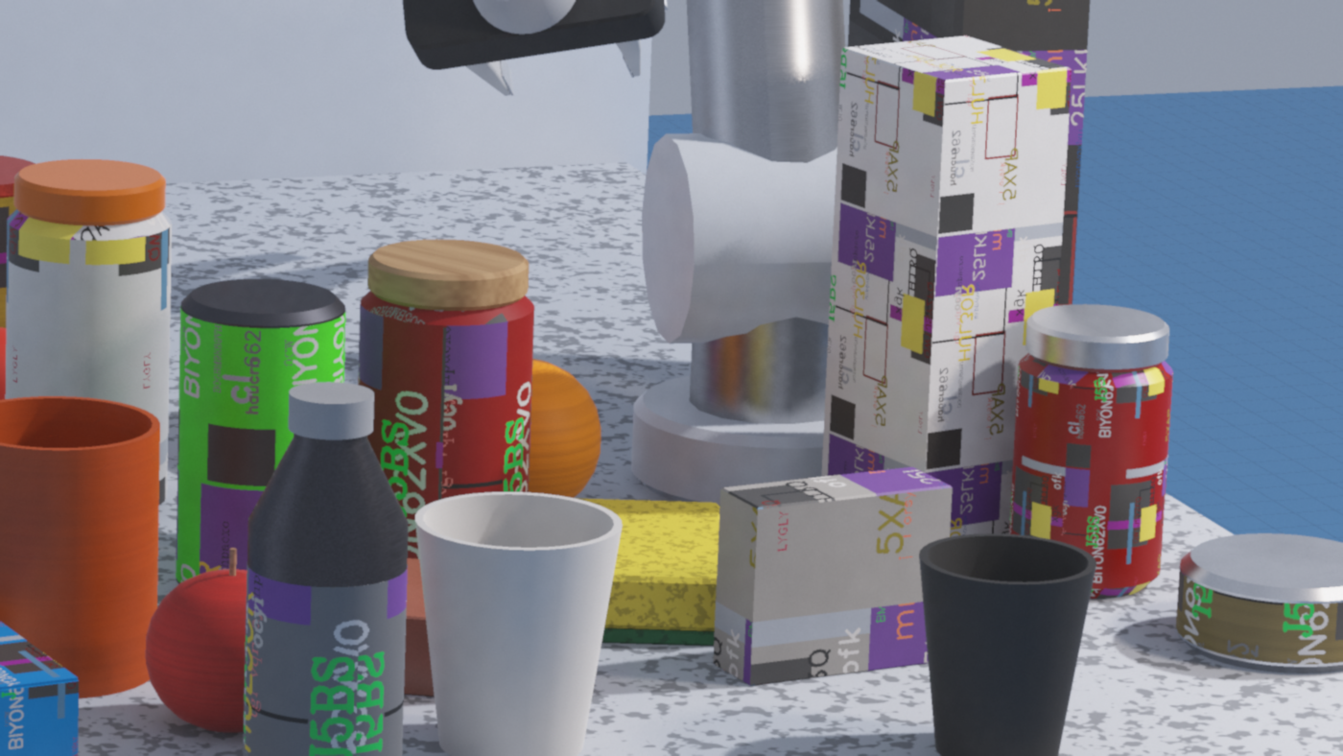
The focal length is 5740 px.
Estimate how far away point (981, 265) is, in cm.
236.1
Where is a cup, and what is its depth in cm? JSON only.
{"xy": [515, 618], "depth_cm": 209.6}
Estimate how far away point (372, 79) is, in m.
3.05
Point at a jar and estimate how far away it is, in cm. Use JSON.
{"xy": [90, 287], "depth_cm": 236.9}
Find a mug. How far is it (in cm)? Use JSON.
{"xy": [81, 534], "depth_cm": 216.1}
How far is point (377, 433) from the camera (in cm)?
234.0
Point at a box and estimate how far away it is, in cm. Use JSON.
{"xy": [941, 260], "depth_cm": 234.8}
